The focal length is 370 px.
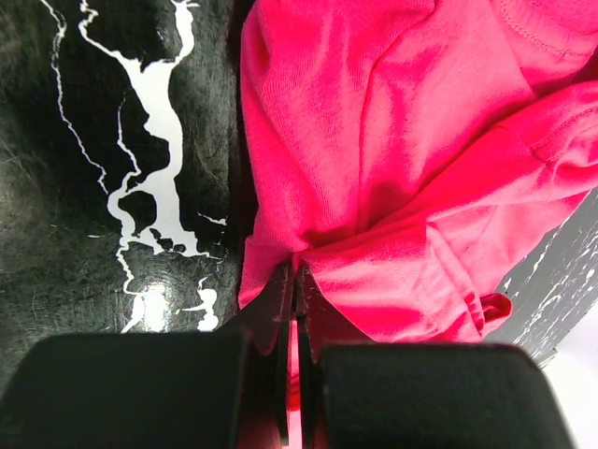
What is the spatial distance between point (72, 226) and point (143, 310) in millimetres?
42

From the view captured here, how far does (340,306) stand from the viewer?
0.159 meters

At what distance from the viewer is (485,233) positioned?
0.663 ft

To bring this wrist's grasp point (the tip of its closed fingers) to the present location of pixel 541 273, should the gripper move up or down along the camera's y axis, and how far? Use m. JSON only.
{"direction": "down", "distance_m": 0.025}

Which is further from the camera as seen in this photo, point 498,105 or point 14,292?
point 498,105

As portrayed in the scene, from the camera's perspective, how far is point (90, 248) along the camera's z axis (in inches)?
4.13

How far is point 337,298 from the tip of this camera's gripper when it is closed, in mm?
20

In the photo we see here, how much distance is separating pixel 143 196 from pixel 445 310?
168mm

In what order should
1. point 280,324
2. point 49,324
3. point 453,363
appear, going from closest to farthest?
point 453,363 < point 280,324 < point 49,324

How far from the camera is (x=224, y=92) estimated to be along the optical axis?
99 millimetres

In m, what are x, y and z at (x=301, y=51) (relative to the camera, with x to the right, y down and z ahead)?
(0.000, -0.047, 0.097)

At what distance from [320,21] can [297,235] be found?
66mm

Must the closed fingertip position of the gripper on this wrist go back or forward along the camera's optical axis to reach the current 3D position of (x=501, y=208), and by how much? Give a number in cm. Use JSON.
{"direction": "forward", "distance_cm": 4.4}

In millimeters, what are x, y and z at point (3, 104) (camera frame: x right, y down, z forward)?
(-63, -26, 77)

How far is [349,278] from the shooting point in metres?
0.143

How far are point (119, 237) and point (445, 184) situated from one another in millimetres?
123

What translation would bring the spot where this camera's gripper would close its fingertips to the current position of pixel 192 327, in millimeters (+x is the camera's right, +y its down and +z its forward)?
(-41, 21, -3)

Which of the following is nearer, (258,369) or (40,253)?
(258,369)

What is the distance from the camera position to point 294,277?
13.1 cm

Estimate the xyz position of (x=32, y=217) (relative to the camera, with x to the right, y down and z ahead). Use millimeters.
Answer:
(-69, -3, 92)

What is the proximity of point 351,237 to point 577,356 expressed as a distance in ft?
2.591

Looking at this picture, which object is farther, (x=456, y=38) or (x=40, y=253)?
(x=456, y=38)

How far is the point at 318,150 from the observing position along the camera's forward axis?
115 mm

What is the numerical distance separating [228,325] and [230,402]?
0.057m

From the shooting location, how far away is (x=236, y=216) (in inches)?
4.94

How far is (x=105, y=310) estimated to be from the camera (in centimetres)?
12.0

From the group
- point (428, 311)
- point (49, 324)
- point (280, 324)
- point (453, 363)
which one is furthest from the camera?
point (428, 311)
